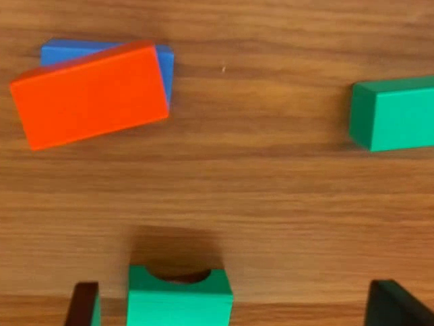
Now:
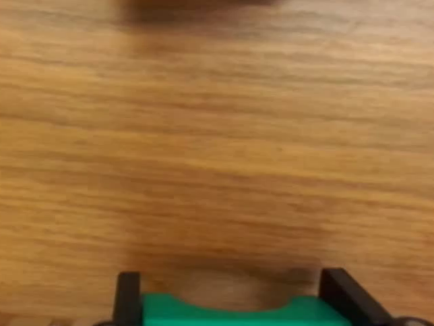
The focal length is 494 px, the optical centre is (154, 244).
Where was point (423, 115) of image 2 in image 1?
[244, 172]
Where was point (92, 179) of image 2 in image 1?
[56, 220]
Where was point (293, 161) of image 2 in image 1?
[172, 202]
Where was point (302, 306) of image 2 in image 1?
[178, 287]
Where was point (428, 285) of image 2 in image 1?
[258, 261]
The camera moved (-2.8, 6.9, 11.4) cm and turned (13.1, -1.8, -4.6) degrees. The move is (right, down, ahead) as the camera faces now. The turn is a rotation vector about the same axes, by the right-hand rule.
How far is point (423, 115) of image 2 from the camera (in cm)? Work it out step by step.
In image 1: (244, 172)
Lens distortion: small
Corrected for the turn = (244, 172) rotated by (-13.1, 1.8, 4.6) degrees = (261, 293)
Disparity in y = 293 - 115 = 178 px
Pixels from centre = 293 - 244 = 49 px
Depth = (focal length * move down - pixels from centre * move ahead) / disparity = (494 * 6.9 - 49 * 11.4) / 178 = (3408.6 - 558.6) / 178 = 2850 / 178 = 16.0 cm
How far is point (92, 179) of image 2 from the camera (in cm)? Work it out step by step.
In image 1: (56, 220)
Lens distortion: small
Corrected for the turn = (56, 220) rotated by (-13.1, 1.8, 4.6) degrees = (69, 326)
Disparity in y = 326 - 179 = 147 px
Pixels from centre = 326 - 244 = 82 px
Depth = (focal length * move down - pixels from centre * move ahead) / disparity = (494 * 6.9 - 82 * 11.4) / 147 = (3408.6 - 934.8) / 147 = 2473.8 / 147 = 16.8 cm
